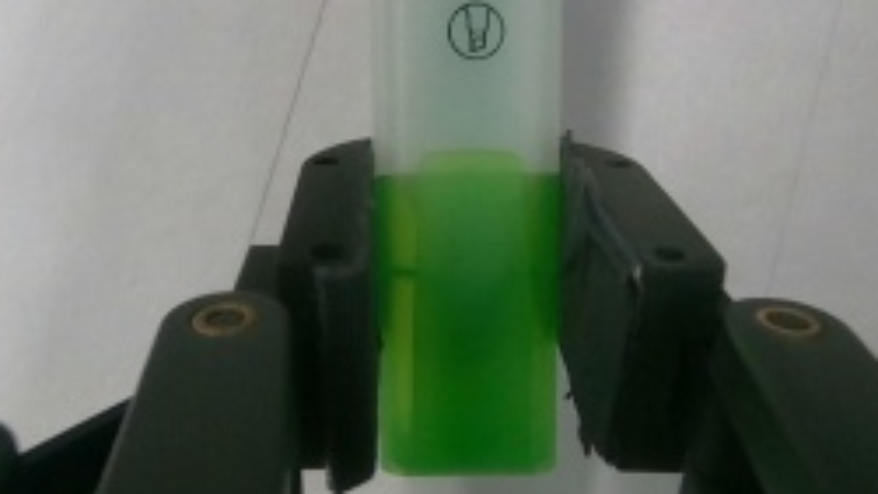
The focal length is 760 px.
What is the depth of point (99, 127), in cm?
15.6
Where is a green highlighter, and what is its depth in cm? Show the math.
Location: (466, 22)
Edges: (379, 168), (554, 166)
Size in the image = √((554 − 379)² + (168 − 166)²) = 175 px
True size ≈ 2.0 cm
Distance = focal length × true size / size in the image = 760 × 2.0 / 175 = 8.7 cm
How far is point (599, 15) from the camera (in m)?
0.14
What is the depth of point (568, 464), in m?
0.13
